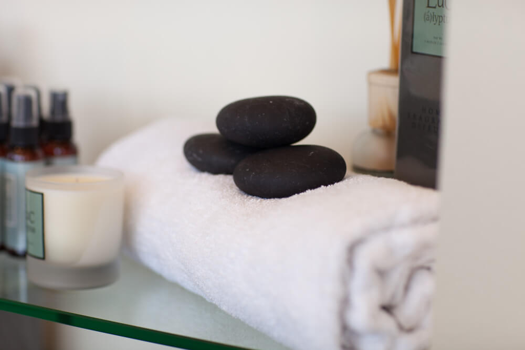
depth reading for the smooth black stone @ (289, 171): 63.0 centimetres
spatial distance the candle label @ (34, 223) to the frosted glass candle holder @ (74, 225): 3.3 centimetres
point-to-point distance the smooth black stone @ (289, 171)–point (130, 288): 19.8 centimetres
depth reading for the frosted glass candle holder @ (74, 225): 71.5 centimetres
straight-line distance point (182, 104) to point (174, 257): 23.4 centimetres
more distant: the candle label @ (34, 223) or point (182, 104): point (182, 104)
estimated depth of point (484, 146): 55.3 centimetres
